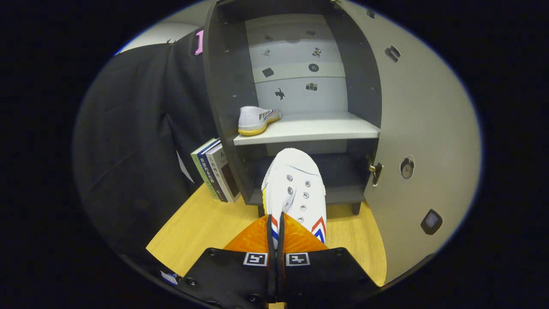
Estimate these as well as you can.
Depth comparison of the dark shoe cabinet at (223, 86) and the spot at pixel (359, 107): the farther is the spot at pixel (359, 107).
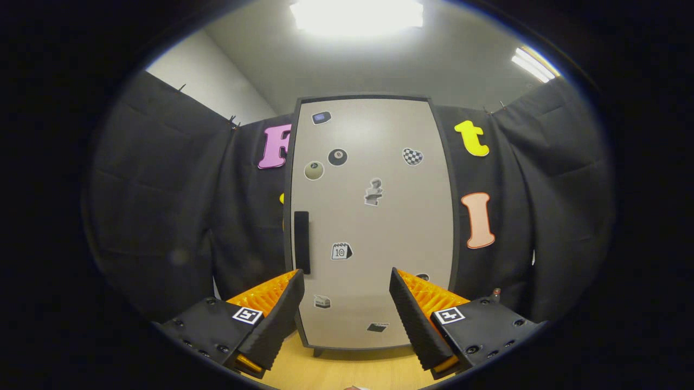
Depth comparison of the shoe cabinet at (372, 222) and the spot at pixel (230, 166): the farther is the spot at pixel (230, 166).
